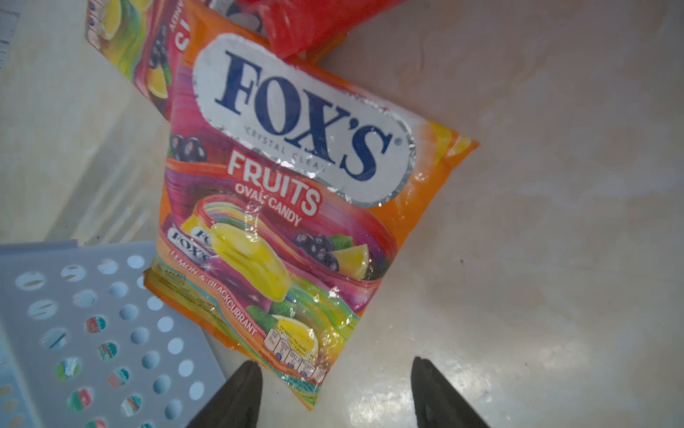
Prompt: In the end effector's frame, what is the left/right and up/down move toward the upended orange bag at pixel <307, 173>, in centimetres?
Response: You'd move 1.3 cm left and 6.3 cm up.

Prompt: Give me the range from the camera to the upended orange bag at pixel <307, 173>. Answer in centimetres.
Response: Close to 9.5 cm.

